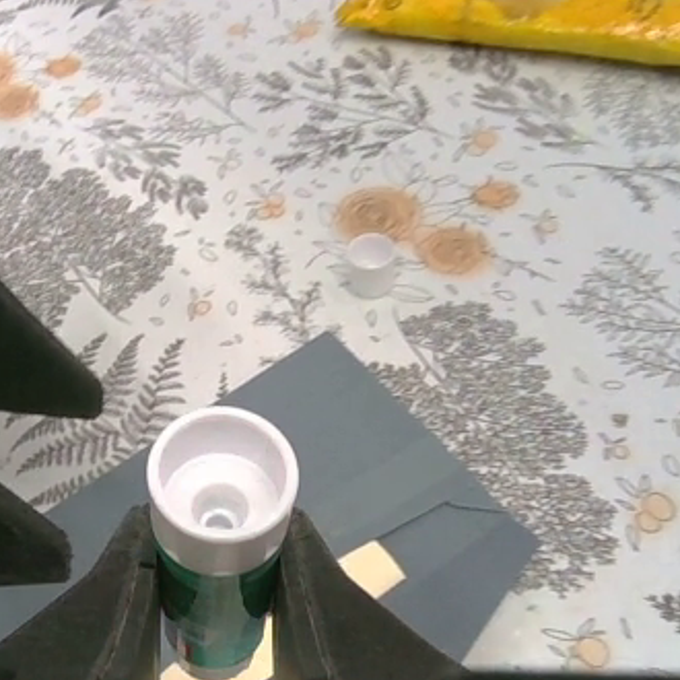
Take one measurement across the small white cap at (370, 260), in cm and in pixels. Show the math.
True size ~ 2.7 cm
Edge pixels: (370, 233), (370, 297)
Size in the image = 297 - 233 = 64 px
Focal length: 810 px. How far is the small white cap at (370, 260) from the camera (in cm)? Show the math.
Distance = focal length * true size / size in the image = 810 * 2.7 / 64 = 34.2 cm
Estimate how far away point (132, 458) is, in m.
0.335
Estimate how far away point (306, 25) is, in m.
0.468
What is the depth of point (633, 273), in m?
0.339
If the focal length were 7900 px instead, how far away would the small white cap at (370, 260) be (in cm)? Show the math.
Distance = focal length * true size / size in the image = 7900 * 2.7 / 64 = 333.3 cm
